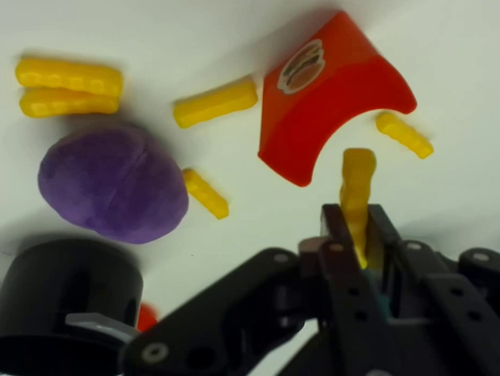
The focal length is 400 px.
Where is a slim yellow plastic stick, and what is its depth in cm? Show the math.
Location: (359, 157)
Edge pixels: (340, 206), (367, 208)
Size in the image = √((367 - 340)² + (208 - 206)²) = 27 px
True size ≈ 1.1 cm
Depth = focal length · true size / size in the image = 400 · 1.1 / 27 = 16.3 cm
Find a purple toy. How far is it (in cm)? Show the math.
Location: (112, 187)
Edge pixels: (96, 231), (137, 129)
Size in the image = √((137 - 96)² + (231 - 129)²) = 110 px
True size ≈ 6.6 cm
Depth = focal length · true size / size in the image = 400 · 6.6 / 110 = 24.0 cm
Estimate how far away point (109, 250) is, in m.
0.354
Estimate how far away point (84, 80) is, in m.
0.223
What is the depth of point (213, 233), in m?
0.360
